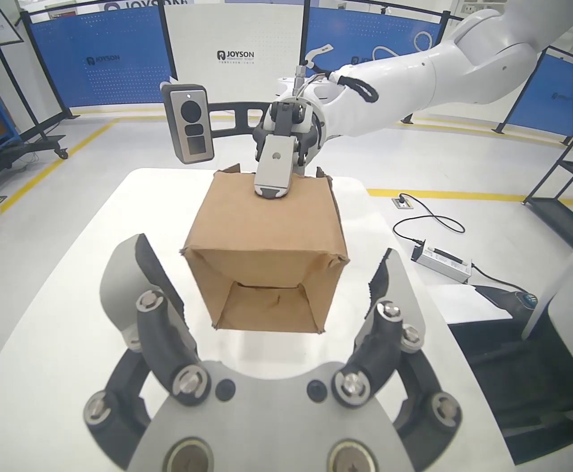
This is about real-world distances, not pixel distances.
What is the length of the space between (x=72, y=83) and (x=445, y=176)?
4.192m

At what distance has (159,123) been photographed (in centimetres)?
244.8

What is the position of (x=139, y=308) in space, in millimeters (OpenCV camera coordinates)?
(-47, 24, 73)

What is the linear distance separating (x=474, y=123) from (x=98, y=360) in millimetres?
4583

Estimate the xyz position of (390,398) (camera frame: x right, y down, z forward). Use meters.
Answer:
(0.132, 0.179, 0.231)

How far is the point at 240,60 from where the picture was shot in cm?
229.4

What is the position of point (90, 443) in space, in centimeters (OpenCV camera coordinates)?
(-17.7, 19.7, 18.1)

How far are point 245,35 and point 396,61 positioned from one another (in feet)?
9.011

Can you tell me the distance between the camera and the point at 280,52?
2259 mm

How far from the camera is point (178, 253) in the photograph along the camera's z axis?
1.176ft

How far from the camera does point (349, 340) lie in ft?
0.908

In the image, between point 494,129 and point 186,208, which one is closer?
point 186,208

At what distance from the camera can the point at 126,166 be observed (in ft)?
5.720

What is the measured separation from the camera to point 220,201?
0.417 feet

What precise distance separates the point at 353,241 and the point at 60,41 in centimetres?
367.1

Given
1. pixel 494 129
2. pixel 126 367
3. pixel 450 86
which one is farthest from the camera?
pixel 494 129

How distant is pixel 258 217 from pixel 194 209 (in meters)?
0.362

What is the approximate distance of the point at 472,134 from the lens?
102.61 inches

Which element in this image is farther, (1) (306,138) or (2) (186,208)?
(2) (186,208)

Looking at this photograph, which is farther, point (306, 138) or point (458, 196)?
point (458, 196)

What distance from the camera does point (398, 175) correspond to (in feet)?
6.033

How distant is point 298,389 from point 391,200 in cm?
178.2

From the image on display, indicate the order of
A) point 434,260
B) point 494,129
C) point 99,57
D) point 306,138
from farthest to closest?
point 494,129 > point 99,57 > point 434,260 > point 306,138
